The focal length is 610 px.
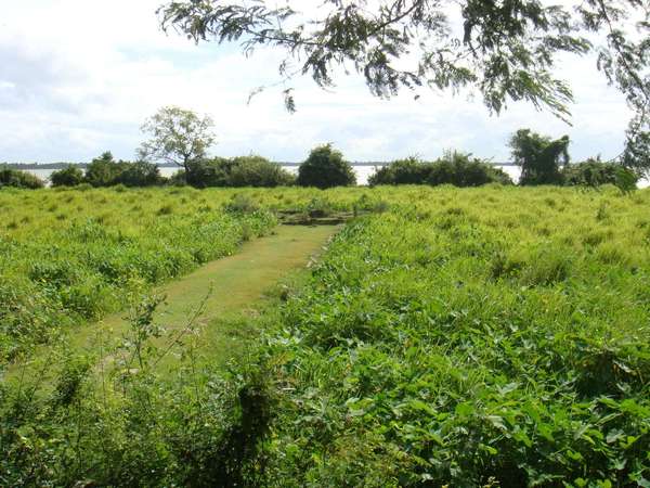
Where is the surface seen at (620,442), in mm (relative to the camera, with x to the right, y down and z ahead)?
(1915, 1289, 3947)

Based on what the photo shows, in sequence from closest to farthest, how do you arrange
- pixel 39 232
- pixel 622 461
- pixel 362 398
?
1. pixel 622 461
2. pixel 362 398
3. pixel 39 232

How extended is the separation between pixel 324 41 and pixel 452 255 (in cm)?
657

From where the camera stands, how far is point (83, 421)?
350cm

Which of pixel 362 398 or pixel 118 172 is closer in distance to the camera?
pixel 362 398

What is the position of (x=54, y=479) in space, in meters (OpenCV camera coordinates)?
(-1.44, 1.26, 3.24)

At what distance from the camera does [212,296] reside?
8.70m

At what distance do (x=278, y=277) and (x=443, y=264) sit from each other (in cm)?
273

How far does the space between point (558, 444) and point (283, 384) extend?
71.2 inches

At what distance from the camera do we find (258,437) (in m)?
3.20

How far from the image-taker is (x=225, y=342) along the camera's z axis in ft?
21.4

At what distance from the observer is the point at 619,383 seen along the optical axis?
4.82 meters

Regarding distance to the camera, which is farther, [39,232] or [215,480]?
[39,232]

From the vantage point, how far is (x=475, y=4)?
3633 millimetres

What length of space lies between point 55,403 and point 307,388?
71.2 inches

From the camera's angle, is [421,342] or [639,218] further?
[639,218]

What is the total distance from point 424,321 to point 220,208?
13.2m

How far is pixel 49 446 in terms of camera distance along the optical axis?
3.38 m

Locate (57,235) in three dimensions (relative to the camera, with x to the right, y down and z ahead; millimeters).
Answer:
(-5409, -165, 12328)

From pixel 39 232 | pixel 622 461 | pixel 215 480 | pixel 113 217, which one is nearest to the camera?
pixel 215 480

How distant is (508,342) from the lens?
5648 millimetres

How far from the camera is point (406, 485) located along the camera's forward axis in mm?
3586

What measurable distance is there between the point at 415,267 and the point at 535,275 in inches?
66.8
